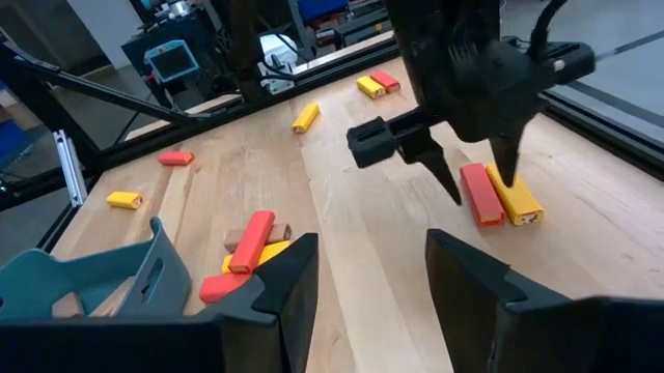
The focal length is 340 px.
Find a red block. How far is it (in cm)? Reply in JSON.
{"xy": [243, 264], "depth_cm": 32.5}
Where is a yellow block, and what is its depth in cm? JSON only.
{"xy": [309, 112], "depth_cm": 57.4}
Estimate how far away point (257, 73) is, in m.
0.657
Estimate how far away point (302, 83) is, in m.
0.682
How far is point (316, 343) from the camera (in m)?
0.269
